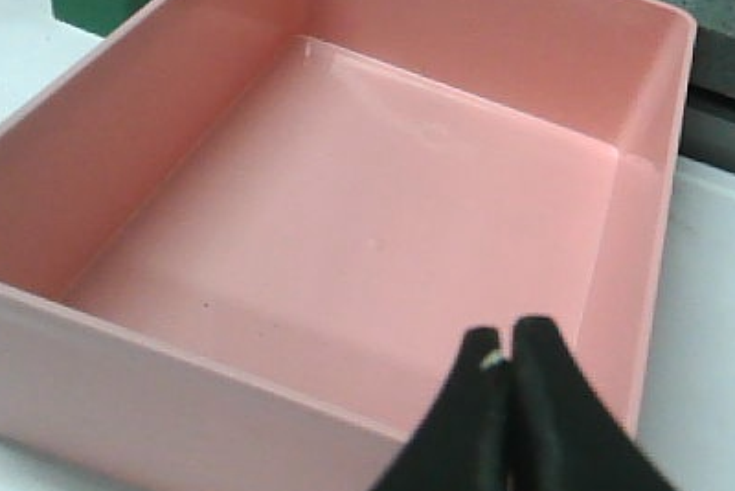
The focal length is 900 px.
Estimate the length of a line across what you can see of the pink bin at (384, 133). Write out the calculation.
Physical span ≈ 23.6 cm
Edges: (22, 112), (648, 334)
Span in the image = sqrt((648 - 22)^2 + (334 - 112)^2) = 664 px
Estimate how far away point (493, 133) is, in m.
0.542
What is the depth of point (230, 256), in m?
0.420
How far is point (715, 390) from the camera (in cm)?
44.3
